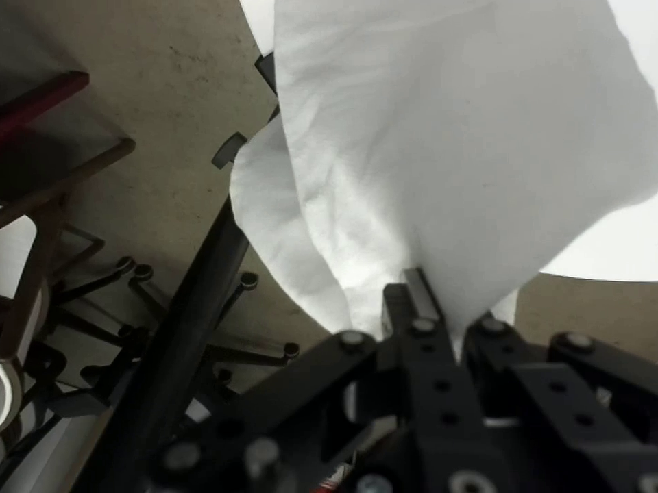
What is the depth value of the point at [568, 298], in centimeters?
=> 206.4 cm
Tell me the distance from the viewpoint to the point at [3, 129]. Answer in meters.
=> 1.214 m
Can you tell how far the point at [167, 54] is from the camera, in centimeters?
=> 139.3 cm
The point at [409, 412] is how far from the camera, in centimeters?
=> 9.7 cm
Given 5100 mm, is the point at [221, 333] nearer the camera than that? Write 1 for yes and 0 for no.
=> 1
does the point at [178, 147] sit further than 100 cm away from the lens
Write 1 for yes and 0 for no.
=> 1
